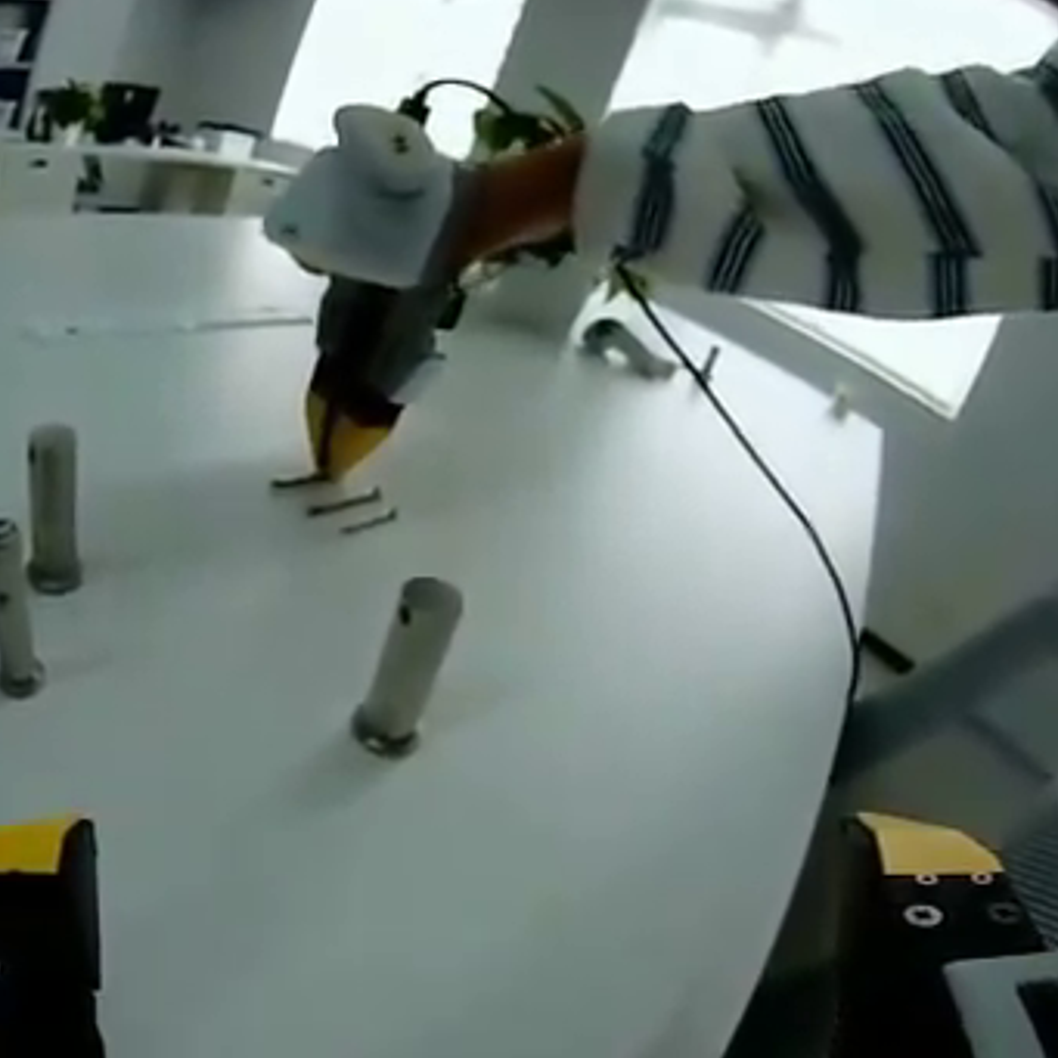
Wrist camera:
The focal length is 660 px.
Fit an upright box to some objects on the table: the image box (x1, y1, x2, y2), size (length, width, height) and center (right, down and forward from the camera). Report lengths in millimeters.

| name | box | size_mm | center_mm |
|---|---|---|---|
| gray metal cylinder | [351, 577, 462, 757] | [18, 16, 66] | [-40, 49, 206] |

